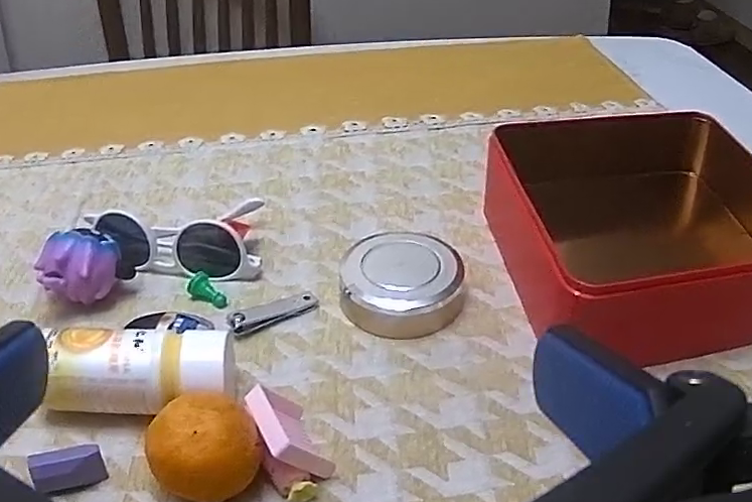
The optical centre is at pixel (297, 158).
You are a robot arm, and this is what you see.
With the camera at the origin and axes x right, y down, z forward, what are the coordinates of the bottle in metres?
-0.077, 0.107, 0.359

